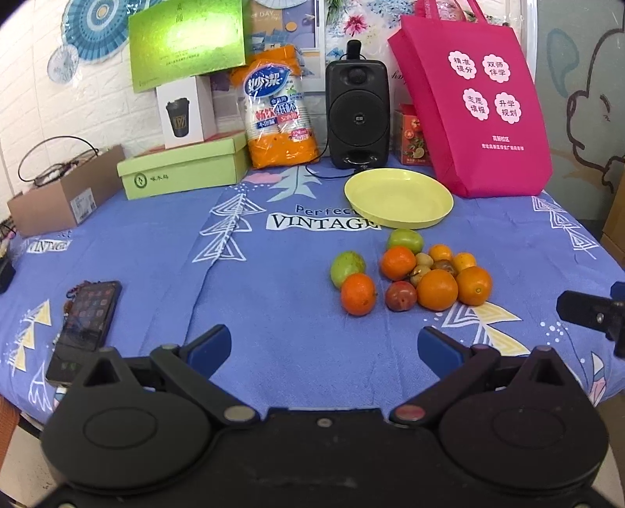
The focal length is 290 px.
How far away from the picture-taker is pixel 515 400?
0.182 feet

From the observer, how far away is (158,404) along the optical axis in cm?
5.6

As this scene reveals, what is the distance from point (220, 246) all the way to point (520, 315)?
387mm

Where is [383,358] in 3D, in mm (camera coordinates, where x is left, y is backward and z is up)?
(-52, -244, -89)

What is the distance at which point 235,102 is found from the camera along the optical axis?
598 mm

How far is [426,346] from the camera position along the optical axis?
122 millimetres

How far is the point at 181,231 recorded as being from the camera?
42.6 centimetres

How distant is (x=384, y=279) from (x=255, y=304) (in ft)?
0.487

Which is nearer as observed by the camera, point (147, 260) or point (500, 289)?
point (500, 289)

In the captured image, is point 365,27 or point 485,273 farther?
point 365,27

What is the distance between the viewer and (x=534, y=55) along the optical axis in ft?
1.561

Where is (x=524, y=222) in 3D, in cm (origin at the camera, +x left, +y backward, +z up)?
(-35.5, -42.3, 6.3)

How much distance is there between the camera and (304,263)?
35.8 centimetres

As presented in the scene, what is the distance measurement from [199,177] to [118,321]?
13.77 inches

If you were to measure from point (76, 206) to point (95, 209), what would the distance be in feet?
0.205

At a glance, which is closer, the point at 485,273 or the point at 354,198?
the point at 485,273

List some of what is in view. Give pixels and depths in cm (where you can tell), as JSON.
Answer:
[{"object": "pink bag", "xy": [481, 102], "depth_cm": 46.8}, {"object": "phone", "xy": [88, 313], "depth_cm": 27.4}, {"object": "cardboard box", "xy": [63, 195]}, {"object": "empty yellow plate", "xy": [399, 199], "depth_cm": 48.1}, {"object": "black speaker", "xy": [358, 113], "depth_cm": 51.9}, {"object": "orange cup pack", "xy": [277, 110], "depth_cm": 55.1}]

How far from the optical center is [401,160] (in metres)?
0.592
